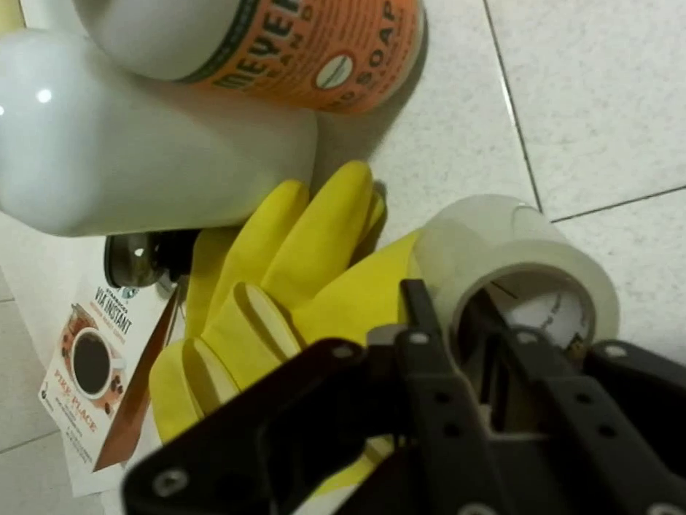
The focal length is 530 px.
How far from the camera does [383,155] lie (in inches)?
9.62

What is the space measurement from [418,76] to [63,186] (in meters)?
0.15

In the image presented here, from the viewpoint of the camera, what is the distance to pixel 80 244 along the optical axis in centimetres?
38.8

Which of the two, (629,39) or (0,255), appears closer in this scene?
(629,39)

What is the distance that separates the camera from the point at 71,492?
1.378 ft

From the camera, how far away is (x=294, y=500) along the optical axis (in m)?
0.10

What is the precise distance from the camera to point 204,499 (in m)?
0.08

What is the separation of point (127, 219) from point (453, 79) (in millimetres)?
140

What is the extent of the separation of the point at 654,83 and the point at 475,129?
63 mm

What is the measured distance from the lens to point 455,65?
0.720 feet

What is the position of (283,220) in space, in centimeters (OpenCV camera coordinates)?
(-2.6, -1.6, 23.2)

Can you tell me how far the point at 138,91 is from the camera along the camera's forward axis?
17.6 centimetres

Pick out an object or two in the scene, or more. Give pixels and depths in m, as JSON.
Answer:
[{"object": "translucent tape roll", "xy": [507, 222], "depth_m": 0.159}, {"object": "yellow rubber glove", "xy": [323, 250], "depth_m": 0.223}]

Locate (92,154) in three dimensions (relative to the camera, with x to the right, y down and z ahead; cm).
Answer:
(-8.0, -3.3, 17.0)

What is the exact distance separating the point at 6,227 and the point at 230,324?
27.2cm

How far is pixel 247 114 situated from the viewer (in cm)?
21.4

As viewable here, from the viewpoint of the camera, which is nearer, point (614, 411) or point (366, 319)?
point (614, 411)

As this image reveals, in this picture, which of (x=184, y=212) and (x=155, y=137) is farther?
(x=184, y=212)
